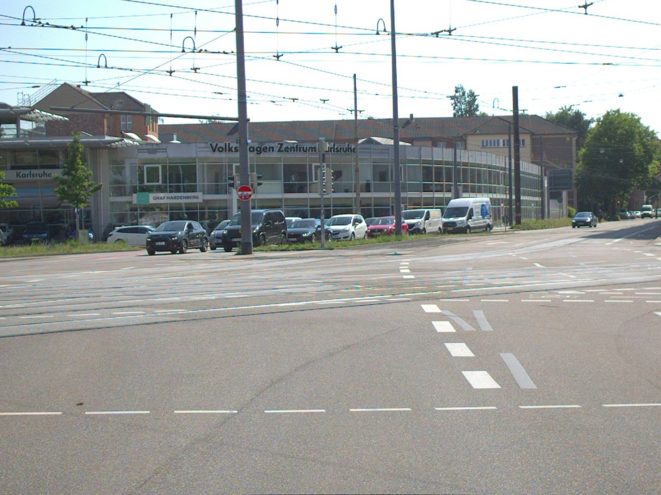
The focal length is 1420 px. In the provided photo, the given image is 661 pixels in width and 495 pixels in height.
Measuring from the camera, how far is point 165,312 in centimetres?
2244

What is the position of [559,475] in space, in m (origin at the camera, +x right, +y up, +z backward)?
(1.38, -1.37, -8.50)

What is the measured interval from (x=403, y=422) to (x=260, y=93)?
150 feet

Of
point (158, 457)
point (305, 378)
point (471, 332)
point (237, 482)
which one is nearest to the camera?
point (237, 482)

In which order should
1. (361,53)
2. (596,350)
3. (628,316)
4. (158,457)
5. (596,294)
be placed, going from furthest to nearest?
1. (361,53)
2. (596,294)
3. (628,316)
4. (596,350)
5. (158,457)

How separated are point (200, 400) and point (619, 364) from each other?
4.99 meters

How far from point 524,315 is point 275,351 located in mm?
5859

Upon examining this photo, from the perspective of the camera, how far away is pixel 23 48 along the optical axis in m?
30.9

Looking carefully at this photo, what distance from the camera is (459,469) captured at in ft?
28.8

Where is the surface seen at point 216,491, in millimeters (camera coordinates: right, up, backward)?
(-652, -1388, -8102)

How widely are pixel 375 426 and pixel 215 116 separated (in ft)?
152

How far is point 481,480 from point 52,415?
4144mm

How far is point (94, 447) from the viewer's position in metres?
9.50

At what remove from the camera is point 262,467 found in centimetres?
883

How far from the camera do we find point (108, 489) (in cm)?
807

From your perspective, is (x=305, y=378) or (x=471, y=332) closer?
(x=305, y=378)

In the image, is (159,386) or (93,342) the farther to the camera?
(93,342)

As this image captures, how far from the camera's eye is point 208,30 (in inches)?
1482

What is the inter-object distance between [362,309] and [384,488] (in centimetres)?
1428

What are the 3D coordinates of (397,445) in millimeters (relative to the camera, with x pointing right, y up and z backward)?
(462, -1361, -9762)

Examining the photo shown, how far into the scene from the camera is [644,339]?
58.2 ft

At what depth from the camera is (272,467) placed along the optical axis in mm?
8755

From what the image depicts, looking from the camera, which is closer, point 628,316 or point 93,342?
point 93,342
